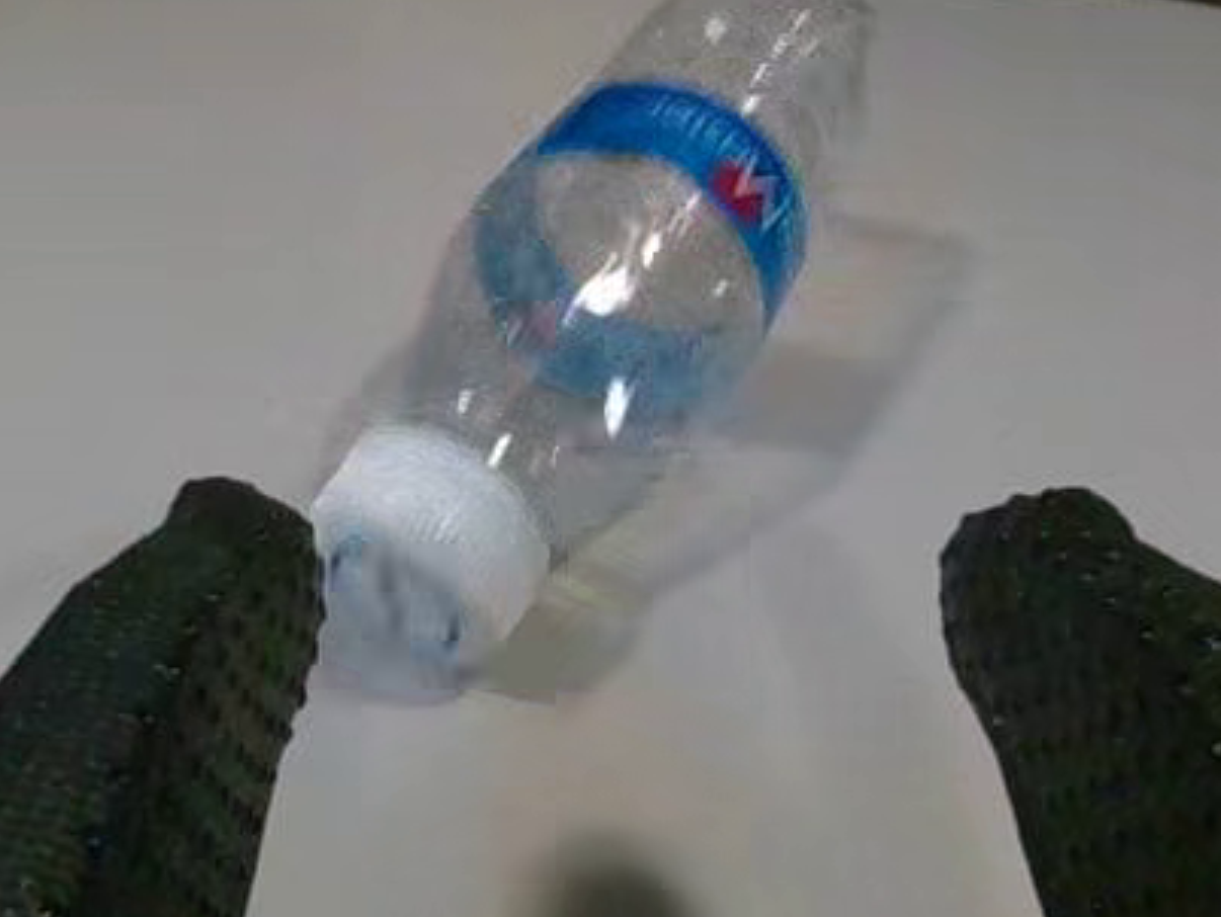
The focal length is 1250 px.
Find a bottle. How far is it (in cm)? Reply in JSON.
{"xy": [621, 271], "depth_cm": 17.5}
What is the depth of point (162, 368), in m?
0.222
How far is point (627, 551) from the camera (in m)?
0.191
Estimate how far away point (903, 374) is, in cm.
24.1
